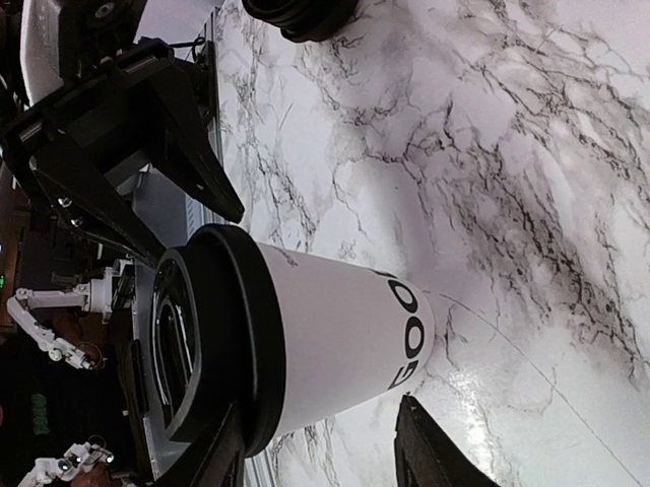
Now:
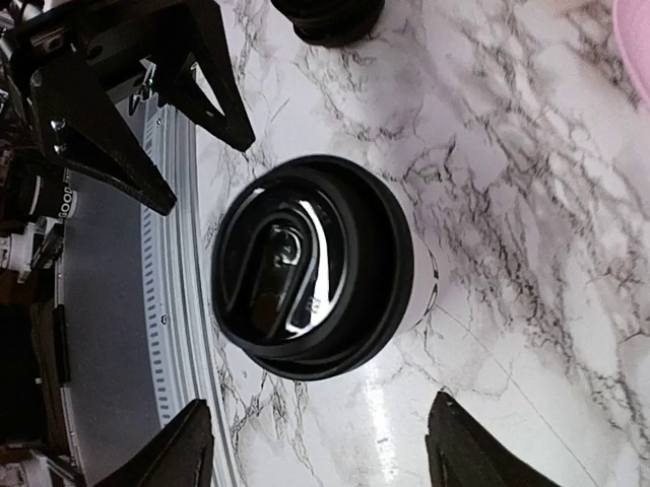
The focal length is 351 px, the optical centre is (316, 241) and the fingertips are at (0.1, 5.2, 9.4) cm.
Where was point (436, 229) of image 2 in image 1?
[445, 208]
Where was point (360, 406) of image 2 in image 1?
[384, 426]
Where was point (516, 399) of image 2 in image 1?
[564, 416]
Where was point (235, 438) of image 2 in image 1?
[275, 461]
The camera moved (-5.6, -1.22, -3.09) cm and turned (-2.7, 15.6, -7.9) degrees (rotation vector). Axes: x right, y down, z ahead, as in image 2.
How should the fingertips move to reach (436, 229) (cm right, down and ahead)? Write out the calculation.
In image 1: (445, 208)
Lens distortion: small
Corrected for the turn = (445, 208) rotated by (2.7, -15.6, 7.9) degrees = (349, 204)
Disparity in x = 349 - 436 = -87 px
Pixels from centre = 349 - 316 = 33 px
Depth = (focal length * move right - pixels from centre * move ahead) / disparity = (351 * (-5.6) - 33 * (-3.09)) / (-87) = (-1965.6 - (-101.97)) / (-87) = -1863.63 / (-87) = 21.4 cm
Right of the camera: about 7.6 cm
Down from the camera: about -0.7 cm
From the fingertips = (right, down, depth) - fingertips = (7.6, -0.7, 21.4) - (0.1, 5.2, 9.4) = (7.5, -5.9, 12.0) cm
If I closed now, would that point be between the fingertips? no
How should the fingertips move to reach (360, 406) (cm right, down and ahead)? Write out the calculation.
In image 1: (384, 426)
Lens distortion: large, but it has little effect on this depth
Corrected for the turn = (384, 426) rotated by (2.7, -15.6, 7.9) degrees = (263, 405)
Disparity in x = 263 - 360 = -97 px
Pixels from centre = 263 - 316 = -53 px
Depth = (focal length * move right - pixels from centre * move ahead) / disparity = (351 * (-5.6) - (-53) * (-3.09)) / (-97) = (-1965.6 - 163.77) / (-97) = -2129.37 / (-97) = 22.0 cm
Right of the camera: about 3.0 cm
Down from the camera: about 11.3 cm
From the fingertips = (right, down, depth) - fingertips = (3.0, 11.3, 22.0) - (0.1, 5.2, 9.4) = (2.9, 6.1, 12.6) cm
If I closed now, would that point be between the fingertips? no
